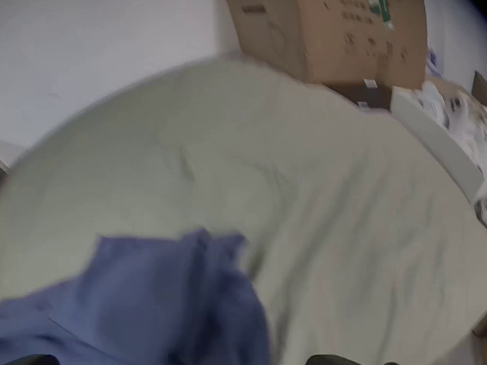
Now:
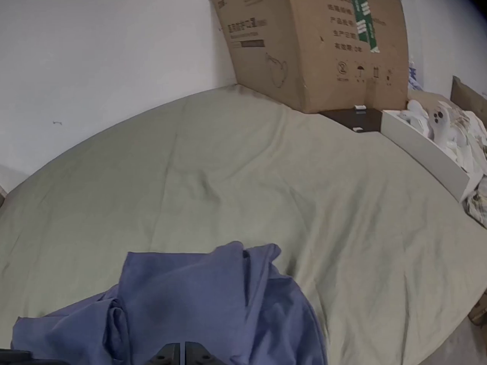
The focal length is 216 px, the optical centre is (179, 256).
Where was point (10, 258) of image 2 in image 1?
[4, 236]
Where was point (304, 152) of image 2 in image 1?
[298, 128]
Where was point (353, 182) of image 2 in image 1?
[348, 166]
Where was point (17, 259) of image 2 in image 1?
[10, 238]
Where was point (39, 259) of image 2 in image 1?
[29, 238]
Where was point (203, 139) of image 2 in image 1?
[193, 111]
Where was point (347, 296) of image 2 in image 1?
[317, 298]
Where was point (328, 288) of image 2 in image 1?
[296, 287]
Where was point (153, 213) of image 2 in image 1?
[130, 192]
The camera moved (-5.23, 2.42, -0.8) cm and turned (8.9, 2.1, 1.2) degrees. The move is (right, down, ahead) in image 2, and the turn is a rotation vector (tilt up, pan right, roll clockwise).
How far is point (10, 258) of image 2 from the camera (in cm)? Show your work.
Match in image 1: (4, 236)
Lens distortion: too large to triangulate
Estimated depth ≈ 48.9 cm
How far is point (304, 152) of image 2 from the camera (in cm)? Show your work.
Match in image 1: (298, 128)
Lens distortion: too large to triangulate
Estimated depth ≈ 35.1 cm
